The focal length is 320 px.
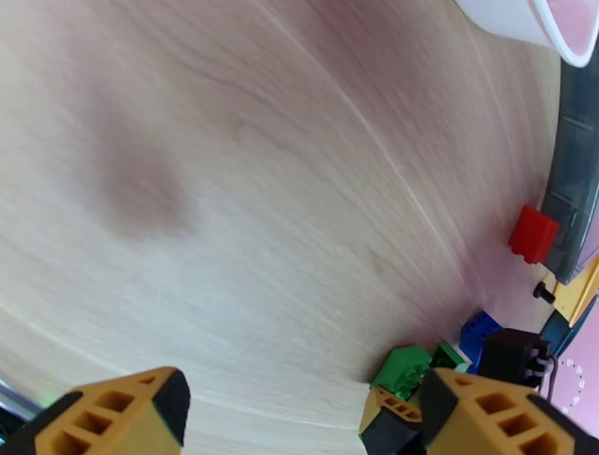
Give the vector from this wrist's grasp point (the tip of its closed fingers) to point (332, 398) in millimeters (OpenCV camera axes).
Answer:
(23, 86, 140)

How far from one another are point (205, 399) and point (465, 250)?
20.8 cm

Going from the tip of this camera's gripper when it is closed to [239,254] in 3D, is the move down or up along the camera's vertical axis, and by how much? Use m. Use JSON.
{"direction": "up", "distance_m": 0.039}

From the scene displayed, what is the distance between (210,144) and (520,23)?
14.4 cm

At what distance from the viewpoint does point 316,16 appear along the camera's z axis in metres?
0.103

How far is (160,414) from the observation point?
0.230ft

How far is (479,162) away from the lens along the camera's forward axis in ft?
0.564

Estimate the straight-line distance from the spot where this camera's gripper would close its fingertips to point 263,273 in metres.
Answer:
0.069

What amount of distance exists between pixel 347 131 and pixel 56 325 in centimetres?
17.4

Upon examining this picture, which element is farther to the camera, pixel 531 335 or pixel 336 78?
pixel 531 335

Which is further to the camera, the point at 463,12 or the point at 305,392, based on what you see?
the point at 305,392

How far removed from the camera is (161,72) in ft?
0.306

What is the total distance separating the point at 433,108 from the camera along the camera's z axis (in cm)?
14.2

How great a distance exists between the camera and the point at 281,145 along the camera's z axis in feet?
0.408

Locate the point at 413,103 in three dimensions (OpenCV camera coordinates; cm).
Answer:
(5.4, -6.3, 13.6)

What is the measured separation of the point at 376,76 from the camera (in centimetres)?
12.4

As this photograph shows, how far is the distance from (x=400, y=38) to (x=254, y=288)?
14.0 centimetres

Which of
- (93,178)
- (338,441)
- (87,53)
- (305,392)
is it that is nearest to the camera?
(87,53)

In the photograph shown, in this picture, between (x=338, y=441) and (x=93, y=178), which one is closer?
(x=93, y=178)

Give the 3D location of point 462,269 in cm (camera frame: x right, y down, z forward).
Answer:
(12.1, 2.6, 21.4)

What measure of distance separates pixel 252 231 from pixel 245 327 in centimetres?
5.6

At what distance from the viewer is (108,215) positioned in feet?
0.357

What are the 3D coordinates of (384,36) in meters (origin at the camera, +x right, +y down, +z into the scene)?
(0.037, -0.088, 0.115)

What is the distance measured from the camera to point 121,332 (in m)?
0.134

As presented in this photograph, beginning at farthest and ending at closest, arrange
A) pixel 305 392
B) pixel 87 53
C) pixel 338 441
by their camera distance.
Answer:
pixel 338 441 > pixel 305 392 > pixel 87 53

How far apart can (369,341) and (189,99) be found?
0.186m

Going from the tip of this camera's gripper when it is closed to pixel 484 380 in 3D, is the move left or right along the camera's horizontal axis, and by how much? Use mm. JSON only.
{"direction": "right", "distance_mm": 52}
